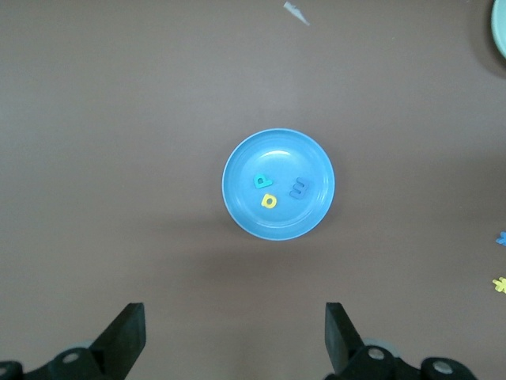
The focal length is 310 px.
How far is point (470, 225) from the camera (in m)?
0.580
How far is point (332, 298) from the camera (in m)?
0.592
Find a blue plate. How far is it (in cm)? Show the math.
Position in the image: (278, 184)
Edges: (222, 184), (334, 184)
Apparent size = 334 - 222 = 112 px
Actual size ≈ 19.5 cm
Depth = focal length × actual size / apparent size = 310 × 19.5 / 112 = 54.0 cm
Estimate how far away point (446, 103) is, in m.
0.546
